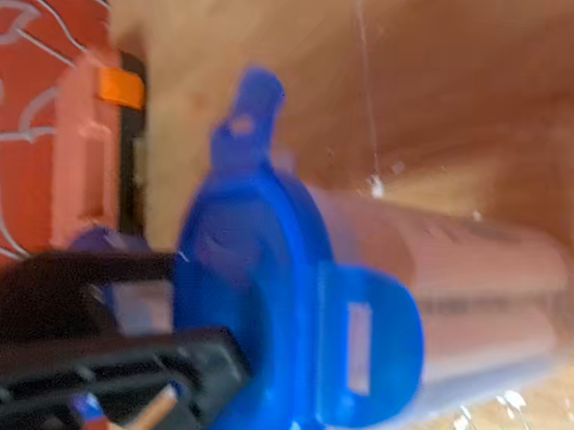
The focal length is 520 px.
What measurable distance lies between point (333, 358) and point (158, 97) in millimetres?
588

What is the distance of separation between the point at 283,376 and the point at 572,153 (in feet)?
0.537

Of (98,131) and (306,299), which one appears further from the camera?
(98,131)

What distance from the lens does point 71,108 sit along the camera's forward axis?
74.0cm

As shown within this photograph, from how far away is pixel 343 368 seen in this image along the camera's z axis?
0.116 metres

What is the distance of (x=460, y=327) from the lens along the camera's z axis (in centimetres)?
15.5

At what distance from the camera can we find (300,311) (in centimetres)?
12.3

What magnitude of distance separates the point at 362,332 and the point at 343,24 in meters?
0.290

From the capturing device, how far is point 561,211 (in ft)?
0.696

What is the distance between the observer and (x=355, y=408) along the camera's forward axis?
0.381ft

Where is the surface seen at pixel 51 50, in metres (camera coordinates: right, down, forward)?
(-0.301, -0.203, 0.848)

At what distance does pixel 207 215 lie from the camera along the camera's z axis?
0.163 metres

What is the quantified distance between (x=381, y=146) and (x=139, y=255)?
16.6 cm

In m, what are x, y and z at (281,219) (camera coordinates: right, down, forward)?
(0.000, 0.001, 0.133)

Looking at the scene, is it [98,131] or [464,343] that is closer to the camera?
[464,343]

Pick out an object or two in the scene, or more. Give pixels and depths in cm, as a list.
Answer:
- blue tabbed lid (253, 316): 14.1 cm

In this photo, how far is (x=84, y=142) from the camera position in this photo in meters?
0.691

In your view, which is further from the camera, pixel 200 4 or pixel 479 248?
pixel 200 4
